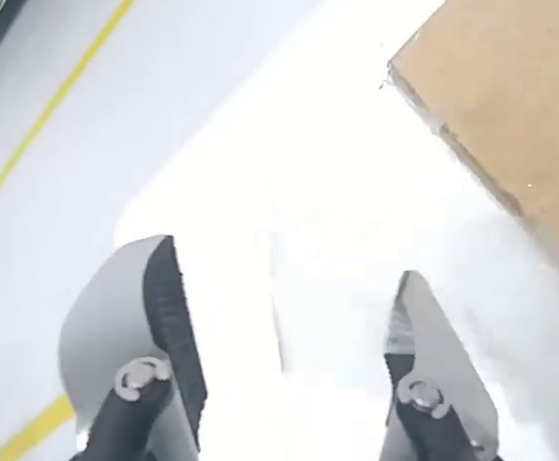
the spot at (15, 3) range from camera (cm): 309.3
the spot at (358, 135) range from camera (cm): 38.0
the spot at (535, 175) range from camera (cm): 13.2
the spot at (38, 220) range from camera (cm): 210.1
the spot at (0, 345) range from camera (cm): 204.8
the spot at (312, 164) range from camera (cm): 40.1
